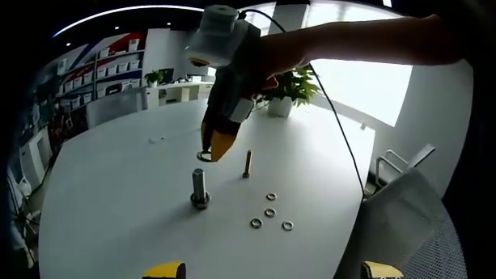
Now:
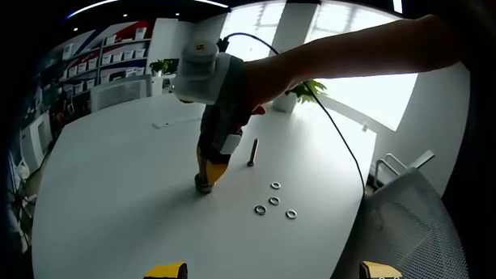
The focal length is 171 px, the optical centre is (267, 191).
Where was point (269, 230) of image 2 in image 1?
[266, 243]
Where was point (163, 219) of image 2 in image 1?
[162, 236]
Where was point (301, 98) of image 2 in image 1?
[296, 101]
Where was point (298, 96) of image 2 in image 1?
[293, 100]
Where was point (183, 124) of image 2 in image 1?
[179, 137]
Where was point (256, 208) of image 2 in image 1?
[252, 221]
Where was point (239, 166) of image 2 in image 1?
[235, 178]
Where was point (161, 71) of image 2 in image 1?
[156, 82]
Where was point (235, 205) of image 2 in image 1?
[231, 219]
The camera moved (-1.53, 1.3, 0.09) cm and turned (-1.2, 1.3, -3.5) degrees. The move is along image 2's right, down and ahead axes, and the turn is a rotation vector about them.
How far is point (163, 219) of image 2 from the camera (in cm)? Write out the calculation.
Same point in image 1: (162, 236)
Lens distortion: too large to triangulate
Estimated depth ~ 21.1 cm
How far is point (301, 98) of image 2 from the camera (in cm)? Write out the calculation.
Same point in image 1: (296, 101)
Lens distortion: too large to triangulate
Estimated depth ~ 86.8 cm
